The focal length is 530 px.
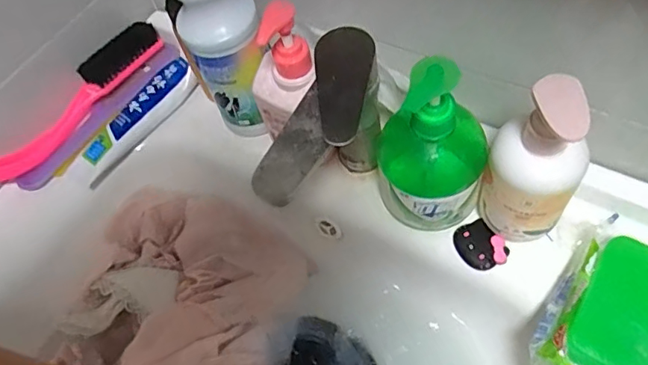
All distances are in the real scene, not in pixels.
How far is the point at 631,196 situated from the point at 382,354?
244mm

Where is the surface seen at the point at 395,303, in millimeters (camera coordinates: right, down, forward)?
(65, 110, 483)

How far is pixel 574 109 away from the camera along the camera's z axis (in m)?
0.303

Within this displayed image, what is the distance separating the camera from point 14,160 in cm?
51.3

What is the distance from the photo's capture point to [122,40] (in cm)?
58.5

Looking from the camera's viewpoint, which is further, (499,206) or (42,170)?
(42,170)

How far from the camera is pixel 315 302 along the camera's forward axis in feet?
1.640

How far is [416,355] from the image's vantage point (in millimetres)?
460

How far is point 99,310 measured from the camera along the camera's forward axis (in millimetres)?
508

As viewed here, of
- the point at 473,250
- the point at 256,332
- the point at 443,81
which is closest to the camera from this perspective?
the point at 443,81

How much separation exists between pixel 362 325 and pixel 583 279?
0.192 metres

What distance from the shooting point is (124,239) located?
20.88 inches

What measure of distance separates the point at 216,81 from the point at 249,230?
16.3 centimetres

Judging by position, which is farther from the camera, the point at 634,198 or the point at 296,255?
the point at 296,255

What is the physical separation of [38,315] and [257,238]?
0.718ft

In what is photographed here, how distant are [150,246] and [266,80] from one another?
218mm

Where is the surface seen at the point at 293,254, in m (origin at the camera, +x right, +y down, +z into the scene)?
(-0.031, 0.072, 0.528)

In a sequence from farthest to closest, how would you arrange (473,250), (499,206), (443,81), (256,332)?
(256,332) > (473,250) > (499,206) > (443,81)

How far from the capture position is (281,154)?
0.374 meters

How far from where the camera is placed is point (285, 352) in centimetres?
47.8

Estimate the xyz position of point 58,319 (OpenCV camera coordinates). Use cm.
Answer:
(-25.4, 13.0, 50.5)

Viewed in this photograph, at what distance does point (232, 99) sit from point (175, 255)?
0.557 feet

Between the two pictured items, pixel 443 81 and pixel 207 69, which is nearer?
pixel 443 81
